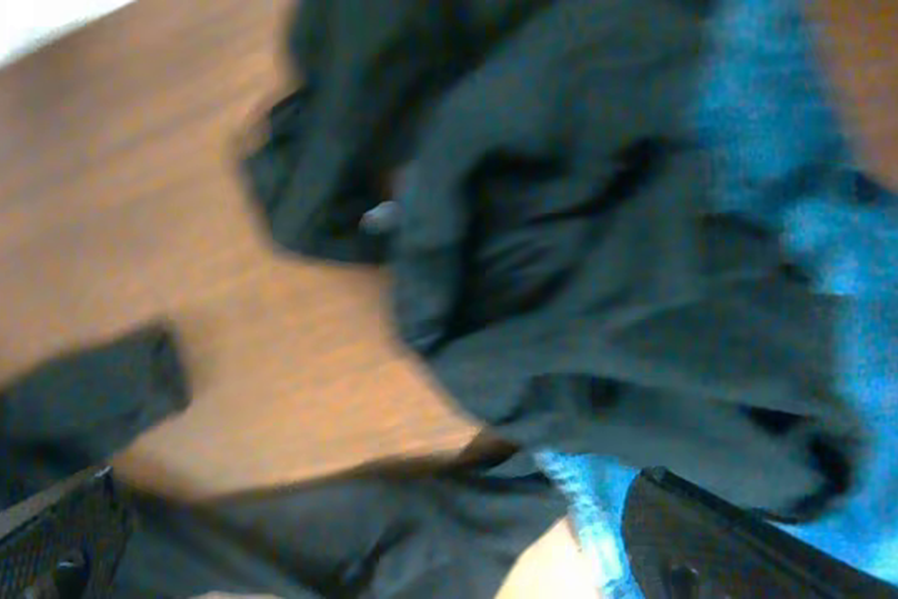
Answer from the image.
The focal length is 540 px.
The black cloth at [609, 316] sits 18 centimeters from the gripper's fingertips.
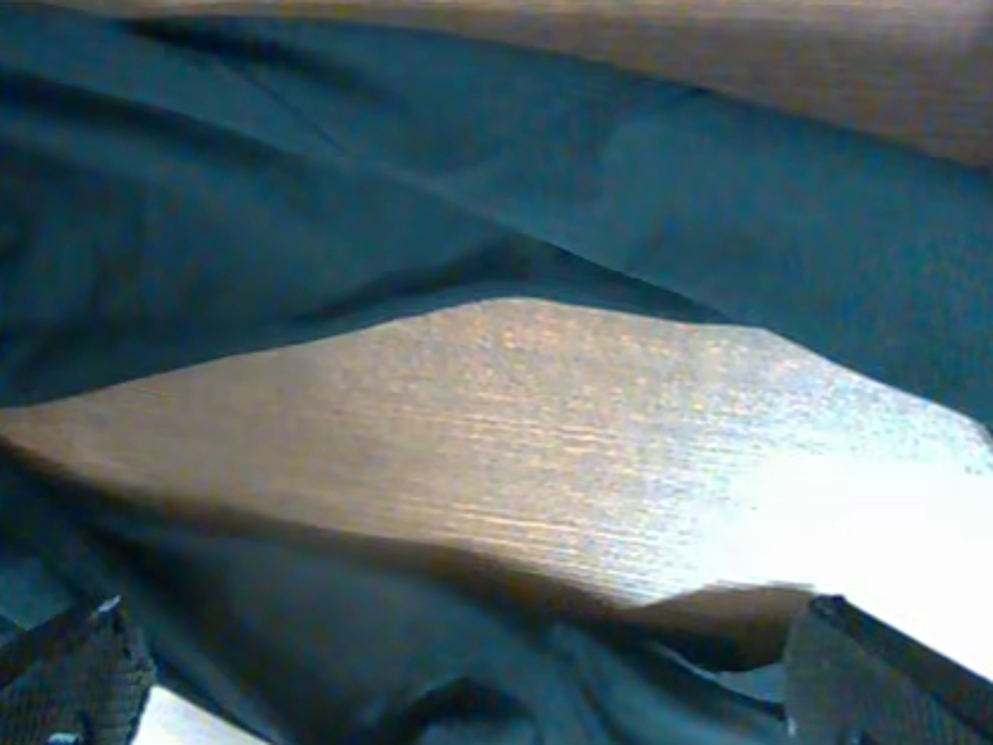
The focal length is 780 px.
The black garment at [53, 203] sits 27 centimeters from the gripper's fingertips.
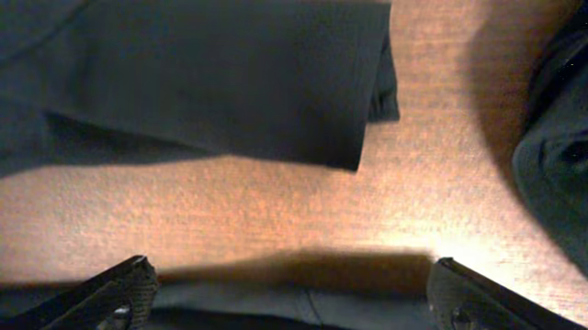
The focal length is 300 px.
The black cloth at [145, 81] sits 12 centimeters from the gripper's fingertips.
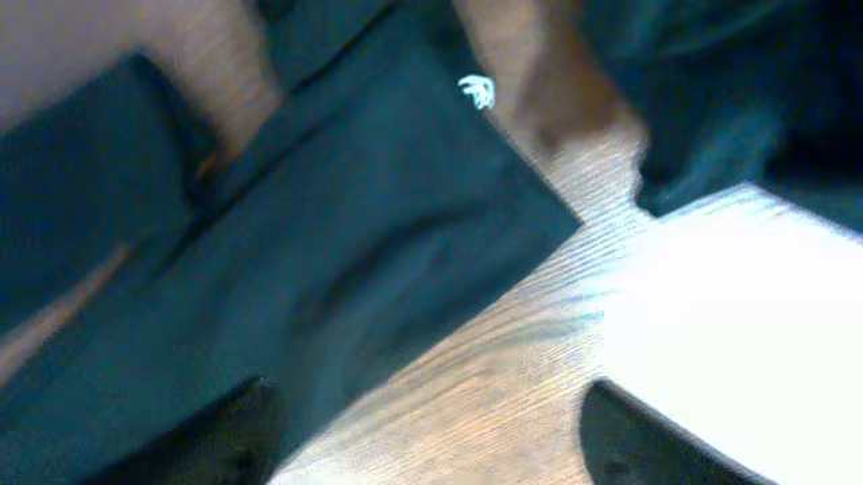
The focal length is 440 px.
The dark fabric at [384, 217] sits 12 centimeters from the gripper's fingertips.
